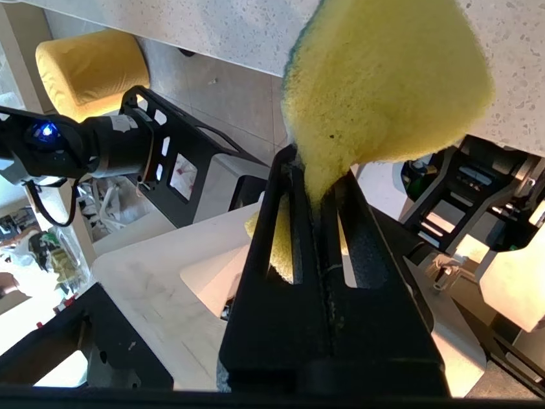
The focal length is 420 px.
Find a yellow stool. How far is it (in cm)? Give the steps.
Position in the image: (90, 64)
Edges: (45, 87), (142, 56)
Size in the image = √((142 - 45)² + (87 - 56)²) = 102 px
True size ≈ 52.0 cm
Depth = focal length × true size / size in the image = 420 × 52.0 / 102 = 214.1 cm
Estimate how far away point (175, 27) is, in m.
0.462
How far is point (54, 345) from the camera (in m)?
0.277
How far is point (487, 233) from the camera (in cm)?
110.6
